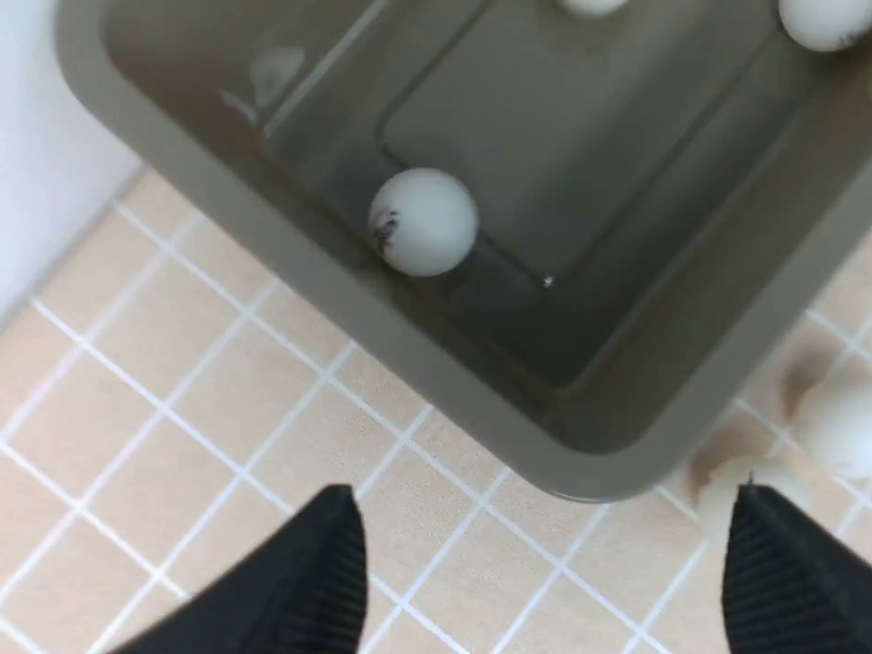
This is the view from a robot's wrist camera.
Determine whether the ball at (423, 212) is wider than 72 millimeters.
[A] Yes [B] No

[B] No

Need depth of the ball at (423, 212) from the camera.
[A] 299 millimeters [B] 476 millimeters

[A] 299 millimeters

